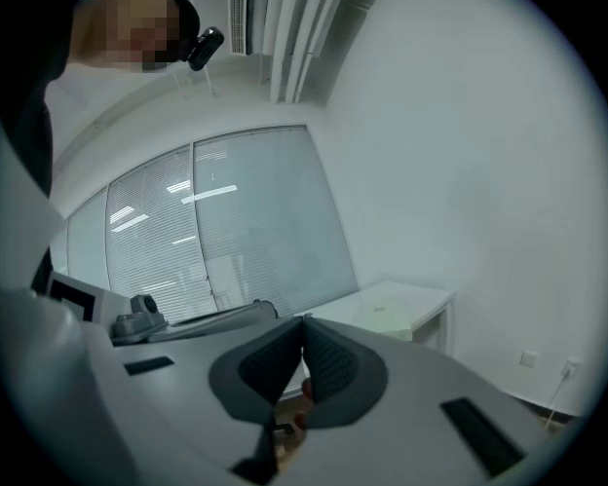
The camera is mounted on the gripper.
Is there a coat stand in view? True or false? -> false
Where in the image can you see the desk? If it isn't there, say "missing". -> (425, 299)
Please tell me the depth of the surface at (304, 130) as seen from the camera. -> Approximately 1.196 metres.
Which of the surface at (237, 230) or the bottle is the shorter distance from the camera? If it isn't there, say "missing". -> missing
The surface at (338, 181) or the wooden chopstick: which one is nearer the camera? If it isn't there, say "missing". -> missing
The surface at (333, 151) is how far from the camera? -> 1.211 metres, roughly.
